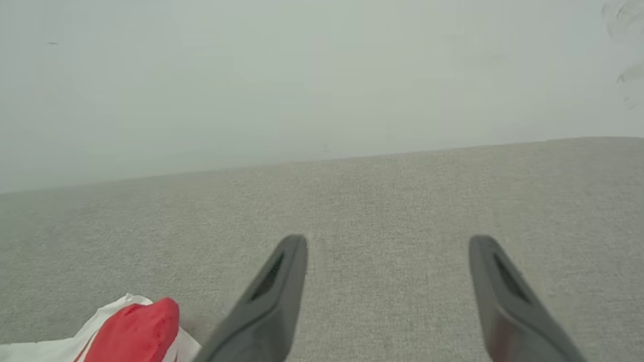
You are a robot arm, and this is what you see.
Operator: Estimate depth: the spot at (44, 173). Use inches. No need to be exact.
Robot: 31 in
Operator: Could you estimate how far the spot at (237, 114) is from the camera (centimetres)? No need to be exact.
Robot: 68 cm
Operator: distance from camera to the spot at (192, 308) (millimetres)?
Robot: 312 mm
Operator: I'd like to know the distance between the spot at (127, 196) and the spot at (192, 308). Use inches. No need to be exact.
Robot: 10 in
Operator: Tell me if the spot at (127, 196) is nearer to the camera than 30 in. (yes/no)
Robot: Yes
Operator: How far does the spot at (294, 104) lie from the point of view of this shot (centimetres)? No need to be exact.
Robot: 65 cm
